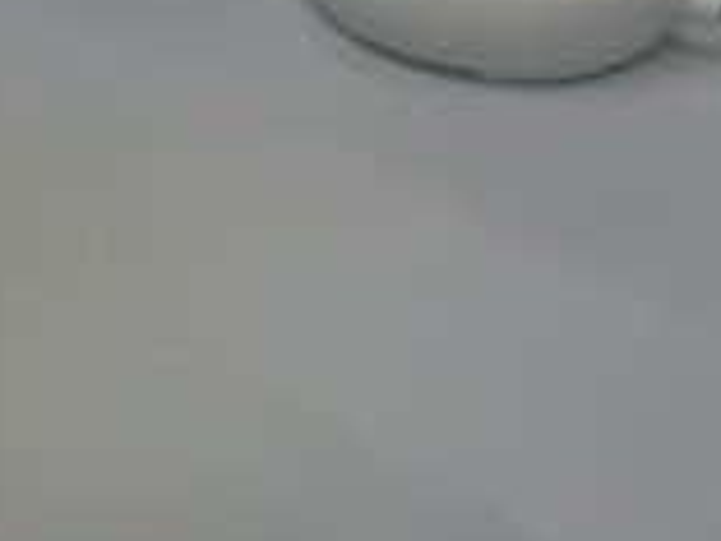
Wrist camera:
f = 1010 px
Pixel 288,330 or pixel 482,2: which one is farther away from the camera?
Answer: Pixel 482,2.
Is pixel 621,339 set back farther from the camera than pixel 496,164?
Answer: No.
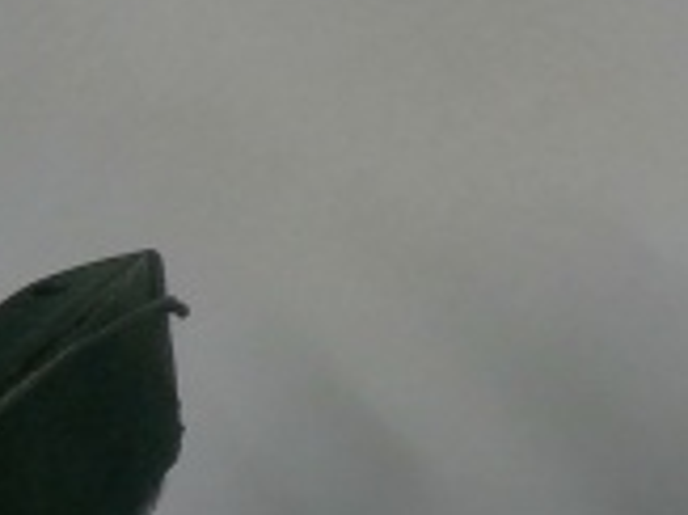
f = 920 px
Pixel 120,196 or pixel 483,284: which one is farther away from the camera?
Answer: Pixel 120,196.
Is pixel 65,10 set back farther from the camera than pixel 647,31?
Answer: Yes.
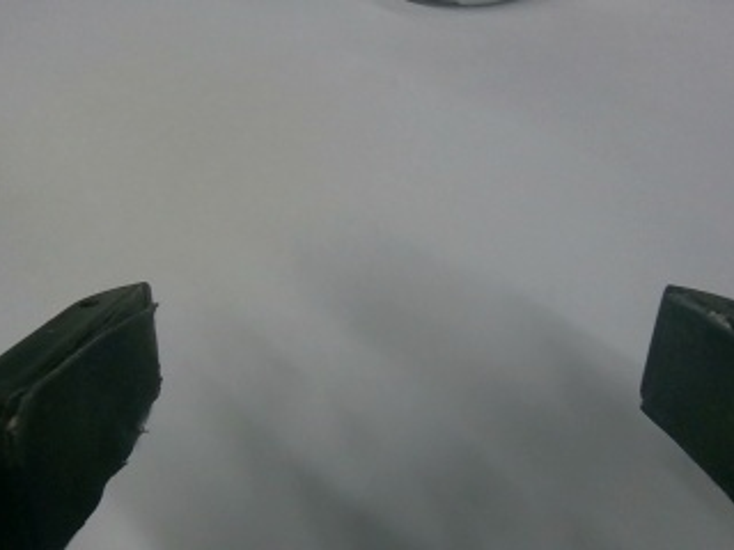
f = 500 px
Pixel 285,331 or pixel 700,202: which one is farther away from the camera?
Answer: Pixel 700,202.
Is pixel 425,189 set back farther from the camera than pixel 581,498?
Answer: Yes.
